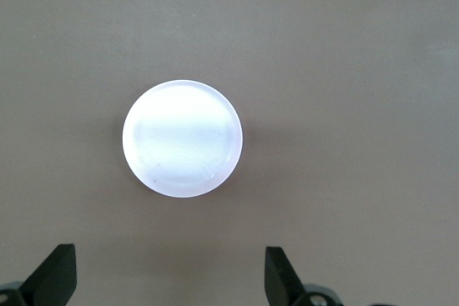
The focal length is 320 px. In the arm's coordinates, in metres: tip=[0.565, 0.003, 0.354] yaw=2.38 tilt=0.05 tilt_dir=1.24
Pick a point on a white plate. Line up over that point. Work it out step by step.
White plate: at (182, 133)
Where the gripper would land: (181, 139)
Error right in the picture ≈ 0.002 m
Error up in the picture ≈ 0.010 m
Picture right, in the arm's axes = (cos(yaw), sin(yaw)) = (cos(2.38), sin(2.38)) = (-0.724, 0.690)
Picture up, in the arm's axes = (-sin(yaw), cos(yaw)) = (-0.690, -0.724)
Move = error right × picture right + error up × picture up = 0.002 × (-0.724, 0.690) + 0.010 × (-0.690, -0.724) = (-0.008, -0.006) m
Target = tip + move = (0.565, 0.003) + (-0.008, -0.006) = (0.557, -0.003) m
Length of the move = √((-0.008)² + (-0.006)²) = 0.010 m
Lined up before moving (within 0.02 m)? 0.010 < 0.02, so yes
